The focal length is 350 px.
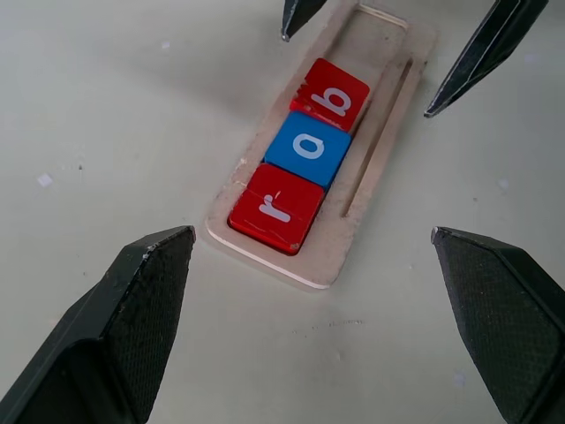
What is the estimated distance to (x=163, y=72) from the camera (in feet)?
0.57

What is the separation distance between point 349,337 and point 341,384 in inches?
0.68

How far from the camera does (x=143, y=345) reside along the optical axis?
2.71 inches

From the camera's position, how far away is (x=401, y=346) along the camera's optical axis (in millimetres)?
135

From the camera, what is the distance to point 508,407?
0.07 meters

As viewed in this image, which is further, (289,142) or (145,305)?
(289,142)

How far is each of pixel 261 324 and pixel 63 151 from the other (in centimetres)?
11.5

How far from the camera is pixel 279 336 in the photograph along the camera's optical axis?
13.4cm

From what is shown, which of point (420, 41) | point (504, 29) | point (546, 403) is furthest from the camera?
point (420, 41)

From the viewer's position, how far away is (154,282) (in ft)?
0.24

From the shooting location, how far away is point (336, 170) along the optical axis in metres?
0.16

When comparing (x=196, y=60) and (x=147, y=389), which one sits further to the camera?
(x=196, y=60)

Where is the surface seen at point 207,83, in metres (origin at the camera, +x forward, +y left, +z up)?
(0.173, 0.037, 0.065)

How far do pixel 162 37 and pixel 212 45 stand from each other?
26mm

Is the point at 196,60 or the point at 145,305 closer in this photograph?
the point at 145,305

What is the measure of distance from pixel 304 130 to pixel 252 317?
0.281 ft

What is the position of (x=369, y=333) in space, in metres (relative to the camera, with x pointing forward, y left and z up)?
(0.137, -0.034, -0.047)

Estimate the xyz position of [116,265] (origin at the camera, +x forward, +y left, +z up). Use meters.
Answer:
(0.071, 0.034, -0.011)

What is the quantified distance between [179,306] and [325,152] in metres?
0.10

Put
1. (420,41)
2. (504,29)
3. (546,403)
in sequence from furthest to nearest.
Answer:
(420,41), (504,29), (546,403)

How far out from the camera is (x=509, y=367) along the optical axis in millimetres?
69

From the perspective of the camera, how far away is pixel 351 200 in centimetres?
15.5

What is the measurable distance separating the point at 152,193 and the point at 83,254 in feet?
0.12
